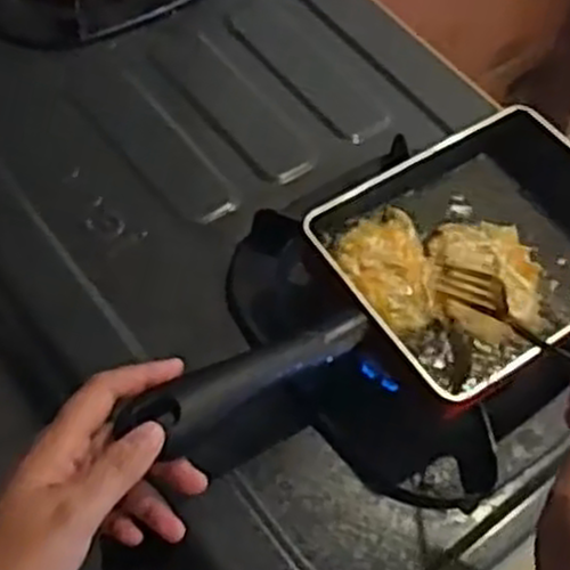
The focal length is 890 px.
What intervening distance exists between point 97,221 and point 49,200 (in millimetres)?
35

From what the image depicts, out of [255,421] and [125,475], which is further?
[255,421]

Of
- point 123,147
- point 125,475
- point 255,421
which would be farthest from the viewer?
point 123,147

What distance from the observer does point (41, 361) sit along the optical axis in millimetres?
570

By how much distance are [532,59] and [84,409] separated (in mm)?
1568

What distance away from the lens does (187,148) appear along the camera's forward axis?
0.61 meters

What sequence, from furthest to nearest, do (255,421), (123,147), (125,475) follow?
(123,147) > (255,421) > (125,475)

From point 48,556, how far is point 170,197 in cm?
27.9

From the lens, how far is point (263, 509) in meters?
0.48

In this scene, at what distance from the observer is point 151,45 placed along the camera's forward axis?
672 millimetres

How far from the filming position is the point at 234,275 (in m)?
0.56

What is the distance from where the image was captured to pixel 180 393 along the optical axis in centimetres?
42.6

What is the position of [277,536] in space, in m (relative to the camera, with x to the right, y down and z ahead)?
(-0.004, 0.133, 0.480)

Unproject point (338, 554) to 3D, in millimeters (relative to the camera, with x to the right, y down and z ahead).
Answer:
(28, 143, 482)

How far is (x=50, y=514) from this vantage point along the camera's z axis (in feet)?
1.22

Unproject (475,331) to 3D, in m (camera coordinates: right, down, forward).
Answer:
(0.108, 0.026, 0.518)

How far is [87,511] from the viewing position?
14.77 inches

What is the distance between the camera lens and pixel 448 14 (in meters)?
1.46

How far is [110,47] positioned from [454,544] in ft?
1.40

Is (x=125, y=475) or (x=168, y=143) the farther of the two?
(x=168, y=143)

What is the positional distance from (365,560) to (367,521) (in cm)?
2.1

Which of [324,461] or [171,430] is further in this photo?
[324,461]

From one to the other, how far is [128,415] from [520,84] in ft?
5.22
